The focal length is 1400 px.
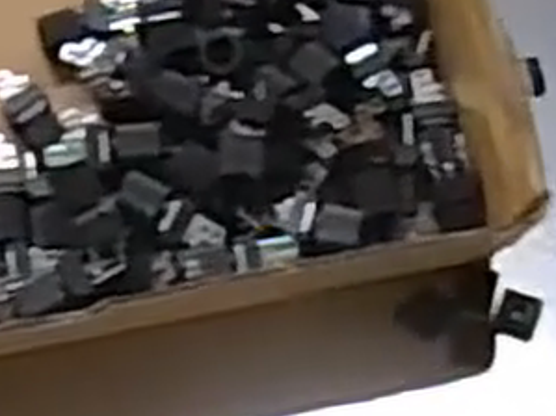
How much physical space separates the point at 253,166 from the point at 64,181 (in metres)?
0.055

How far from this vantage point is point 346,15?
44.4 centimetres

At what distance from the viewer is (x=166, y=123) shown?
0.414m

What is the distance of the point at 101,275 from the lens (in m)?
0.400

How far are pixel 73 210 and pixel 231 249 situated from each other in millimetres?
47

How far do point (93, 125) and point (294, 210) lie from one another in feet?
0.212

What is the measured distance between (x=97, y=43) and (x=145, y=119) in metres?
0.035

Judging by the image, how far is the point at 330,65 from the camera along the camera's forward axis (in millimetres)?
419

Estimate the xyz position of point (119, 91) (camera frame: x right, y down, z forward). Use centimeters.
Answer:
(-4.7, -3.4, 41.4)

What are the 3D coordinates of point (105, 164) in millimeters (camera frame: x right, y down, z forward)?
(-50, -13, 406)

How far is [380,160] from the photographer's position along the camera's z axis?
16.71 inches

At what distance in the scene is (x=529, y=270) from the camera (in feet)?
1.434

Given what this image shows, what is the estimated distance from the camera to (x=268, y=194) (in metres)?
0.416

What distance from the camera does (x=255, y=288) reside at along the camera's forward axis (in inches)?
15.57

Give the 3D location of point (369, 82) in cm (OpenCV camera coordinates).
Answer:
(2.7, -3.8, 42.6)

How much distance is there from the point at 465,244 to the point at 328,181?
45mm

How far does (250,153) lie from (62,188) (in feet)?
0.180

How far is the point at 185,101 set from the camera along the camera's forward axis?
1.360 feet
